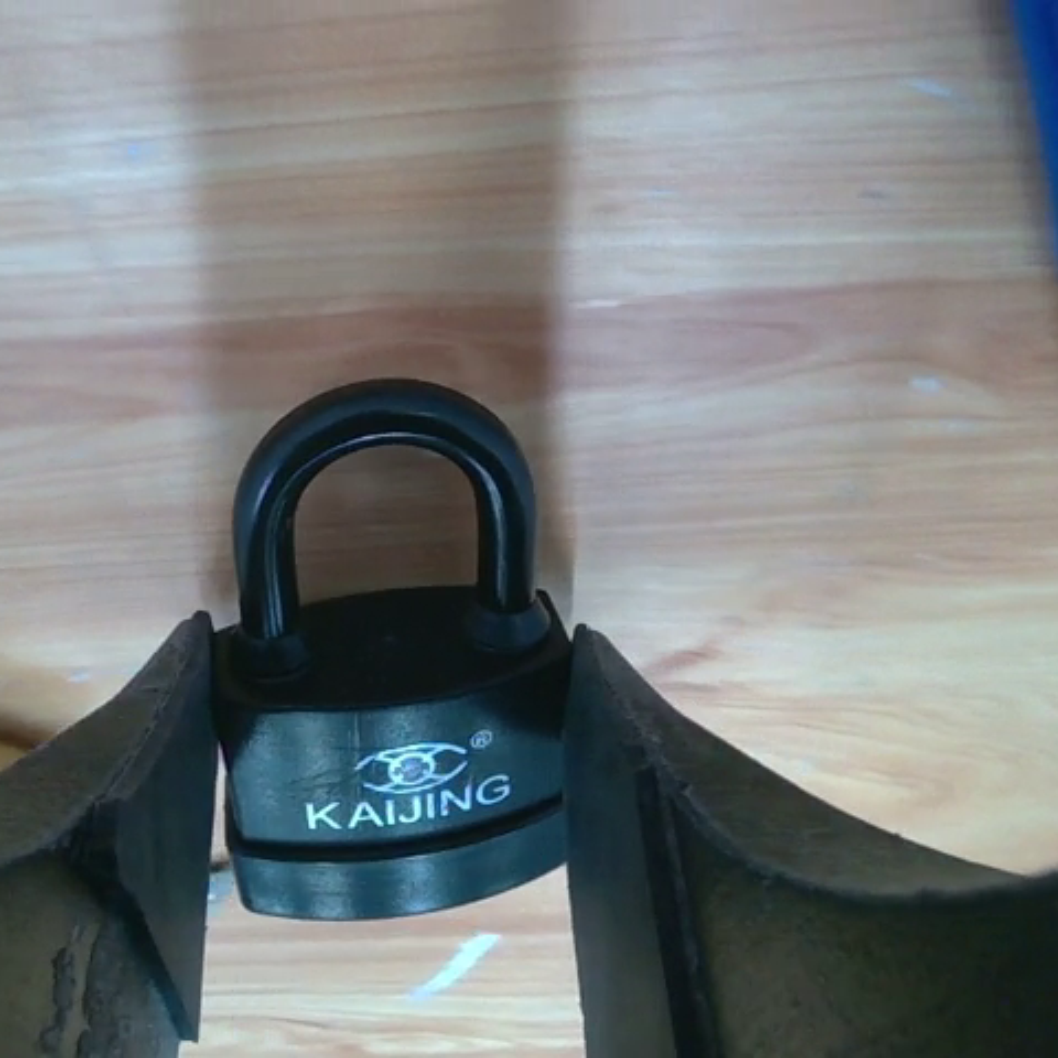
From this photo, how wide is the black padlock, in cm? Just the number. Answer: 5
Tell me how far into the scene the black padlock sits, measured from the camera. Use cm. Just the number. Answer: 13
